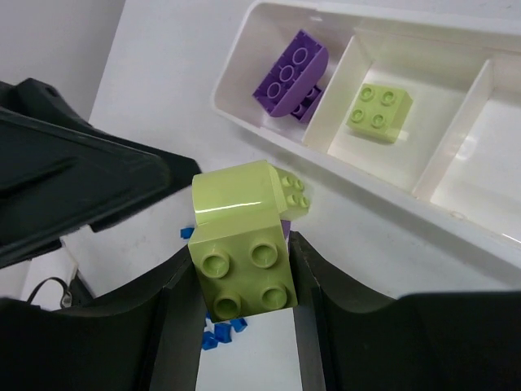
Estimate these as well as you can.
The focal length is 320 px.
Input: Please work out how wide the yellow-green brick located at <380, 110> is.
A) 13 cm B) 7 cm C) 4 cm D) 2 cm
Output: C) 4 cm
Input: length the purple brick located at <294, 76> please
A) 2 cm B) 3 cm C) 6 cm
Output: C) 6 cm
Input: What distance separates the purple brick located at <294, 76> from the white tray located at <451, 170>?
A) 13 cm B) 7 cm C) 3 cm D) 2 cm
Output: A) 13 cm
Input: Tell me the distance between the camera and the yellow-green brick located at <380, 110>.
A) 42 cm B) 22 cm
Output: B) 22 cm
